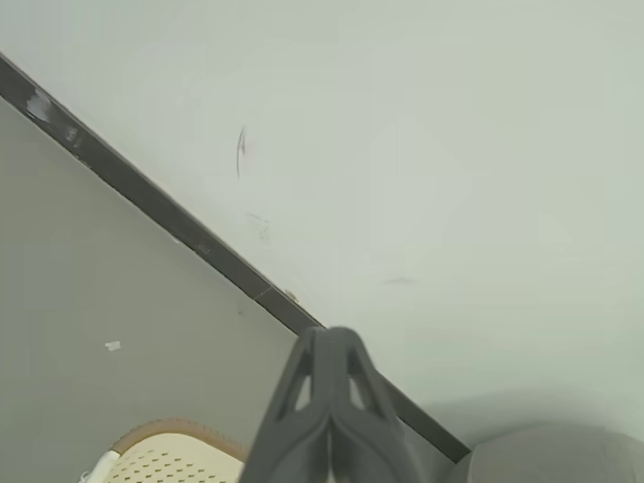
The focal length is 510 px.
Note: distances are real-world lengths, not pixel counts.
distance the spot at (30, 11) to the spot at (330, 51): 33.4 cm
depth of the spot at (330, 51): 51.4 cm
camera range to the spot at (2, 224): 54.9 cm
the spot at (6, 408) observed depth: 45.7 cm
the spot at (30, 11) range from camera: 56.7 cm
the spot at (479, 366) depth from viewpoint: 72.2 cm
